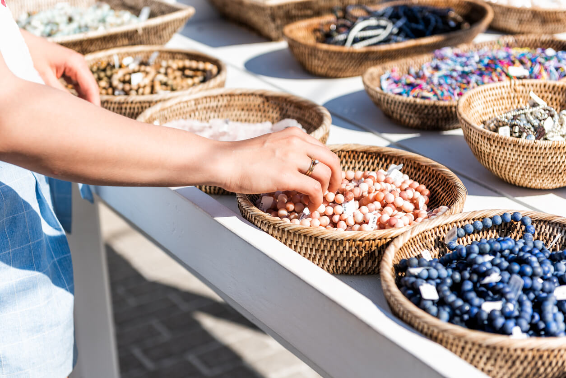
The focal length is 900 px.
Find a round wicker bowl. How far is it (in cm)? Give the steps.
Location: (359, 241)
Endpoints: (285, 243), (452, 173)
Size in pixels = √((452 − 285)² + (243 − 173)²) = 181 px
Physical size ≈ 22.0 cm
Depth = focal length × physical size ÷ size in pixels = 900 × 22.0 ÷ 181 = 109.4 cm
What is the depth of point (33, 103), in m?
0.896
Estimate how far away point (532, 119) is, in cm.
123.6
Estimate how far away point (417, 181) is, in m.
1.213
